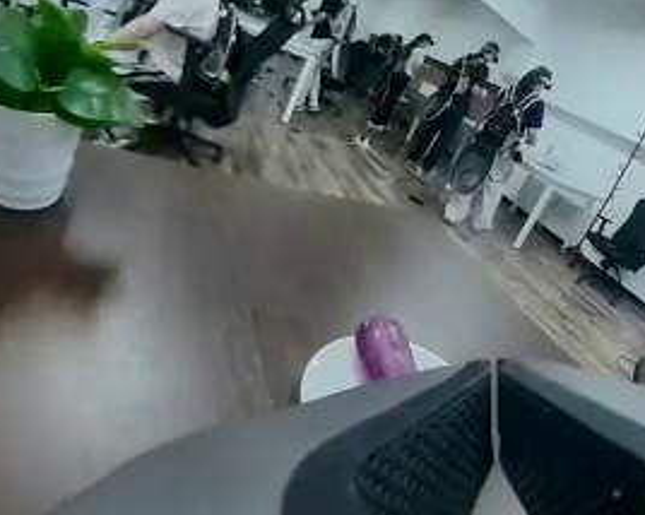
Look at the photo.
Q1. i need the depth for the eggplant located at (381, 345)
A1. 29.5 cm

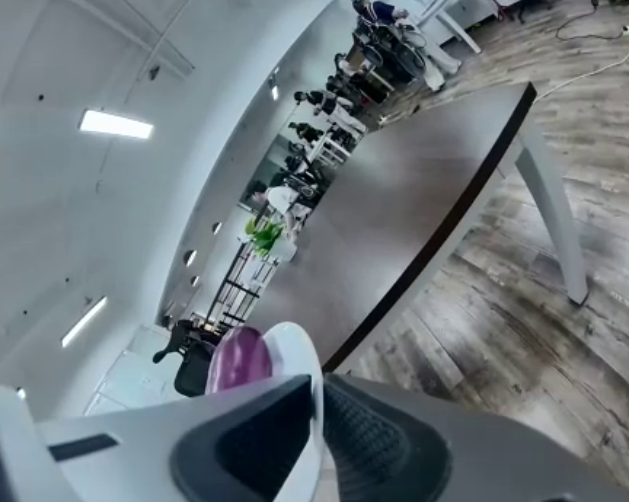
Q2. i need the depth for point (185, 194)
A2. 390.2 cm

